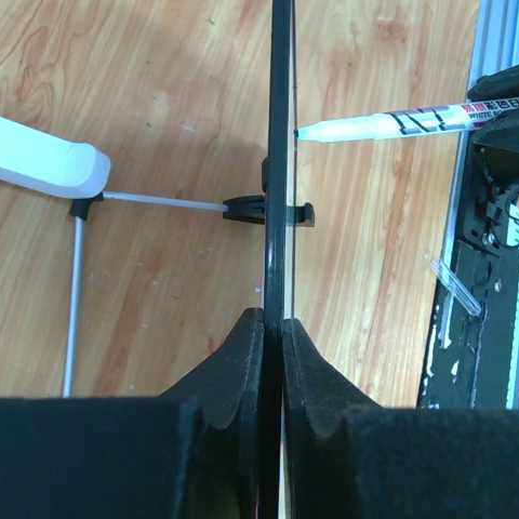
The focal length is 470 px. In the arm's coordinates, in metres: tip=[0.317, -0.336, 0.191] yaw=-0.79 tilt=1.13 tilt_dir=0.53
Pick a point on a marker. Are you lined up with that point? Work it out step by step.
Marker: at (455, 118)
Going straight down, the gripper lands at: (145, 336)
Gap right in the picture ≈ 0.063 m
Gap up in the picture ≈ 0.077 m
Picture right, in the arm's axes = (cos(yaw), sin(yaw)) = (cos(-0.79), sin(-0.79)) = (0.704, -0.710)
Picture up, in the arm's axes = (-sin(yaw), cos(yaw)) = (0.710, 0.704)
Move = gap right * picture right + gap up * picture up = 0.063 * (0.704, -0.710) + 0.077 * (0.710, 0.704) = (0.099, 0.009) m
Target = tip + move = (0.317, -0.336) + (0.099, 0.009) = (0.416, -0.327) m
Distance to move = sqrt(0.099^2 + 0.009^2) = 0.099 m
Lined up (within 0.02 m)? 0.099 >= 0.02, so no
